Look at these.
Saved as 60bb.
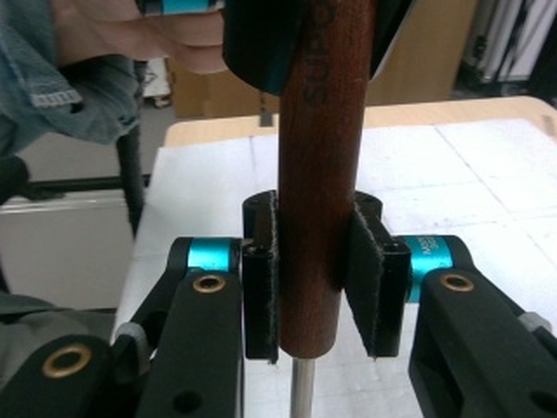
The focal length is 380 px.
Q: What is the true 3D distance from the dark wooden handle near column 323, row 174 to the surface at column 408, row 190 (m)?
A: 0.365
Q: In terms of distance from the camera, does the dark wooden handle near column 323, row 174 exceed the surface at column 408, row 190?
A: Nope
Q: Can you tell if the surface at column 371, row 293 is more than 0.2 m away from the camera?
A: Nope
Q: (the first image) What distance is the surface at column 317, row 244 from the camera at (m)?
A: 0.085
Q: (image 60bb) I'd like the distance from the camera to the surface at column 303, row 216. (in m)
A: 0.081
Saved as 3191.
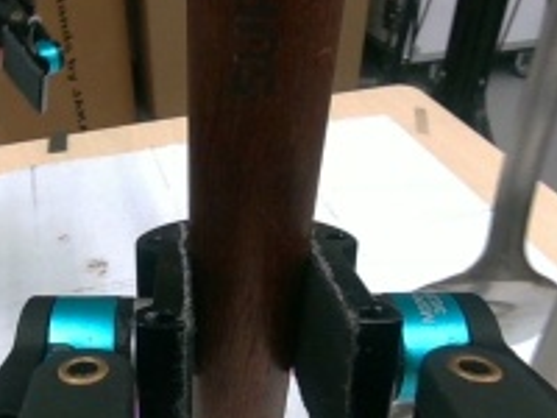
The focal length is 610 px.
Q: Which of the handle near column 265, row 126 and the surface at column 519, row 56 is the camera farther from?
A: surface at column 519, row 56
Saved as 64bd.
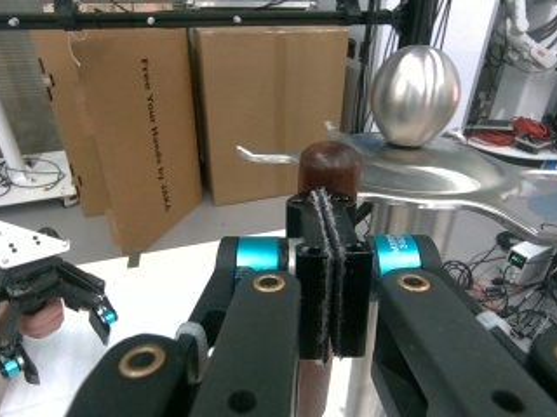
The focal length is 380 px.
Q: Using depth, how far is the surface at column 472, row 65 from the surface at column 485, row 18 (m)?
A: 0.248
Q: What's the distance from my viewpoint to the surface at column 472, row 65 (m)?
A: 2.173
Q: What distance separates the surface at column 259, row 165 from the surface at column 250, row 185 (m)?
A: 0.121
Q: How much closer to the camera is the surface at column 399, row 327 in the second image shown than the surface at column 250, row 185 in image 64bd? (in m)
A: 1.991
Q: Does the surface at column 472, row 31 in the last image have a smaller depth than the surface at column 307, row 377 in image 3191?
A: Nope
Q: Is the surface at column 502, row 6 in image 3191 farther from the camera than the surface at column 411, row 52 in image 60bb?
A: Nope
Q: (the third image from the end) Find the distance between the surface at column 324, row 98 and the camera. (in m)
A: 0.064
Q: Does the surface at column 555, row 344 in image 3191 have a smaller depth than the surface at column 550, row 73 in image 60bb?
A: Yep
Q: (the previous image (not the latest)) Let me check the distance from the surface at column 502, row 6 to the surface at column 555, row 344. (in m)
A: 1.337
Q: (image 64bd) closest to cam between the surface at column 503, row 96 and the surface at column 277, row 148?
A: surface at column 277, row 148
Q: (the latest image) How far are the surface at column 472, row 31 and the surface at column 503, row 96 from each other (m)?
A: 0.815
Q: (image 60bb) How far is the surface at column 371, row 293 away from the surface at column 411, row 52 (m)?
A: 1.933
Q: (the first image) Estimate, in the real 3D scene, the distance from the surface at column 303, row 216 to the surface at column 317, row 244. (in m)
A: 0.008
